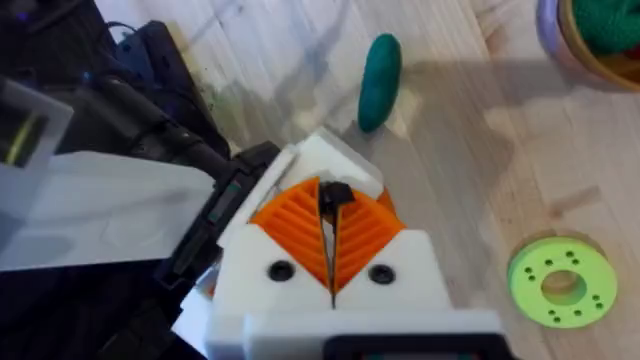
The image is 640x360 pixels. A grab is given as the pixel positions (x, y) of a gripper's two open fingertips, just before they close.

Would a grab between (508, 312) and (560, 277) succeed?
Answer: Yes

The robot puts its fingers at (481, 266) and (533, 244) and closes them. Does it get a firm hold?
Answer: No

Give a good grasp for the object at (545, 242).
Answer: [[504, 300], [555, 278]]

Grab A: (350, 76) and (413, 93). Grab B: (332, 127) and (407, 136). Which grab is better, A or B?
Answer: A

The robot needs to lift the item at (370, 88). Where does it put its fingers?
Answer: [[353, 81], [409, 90]]

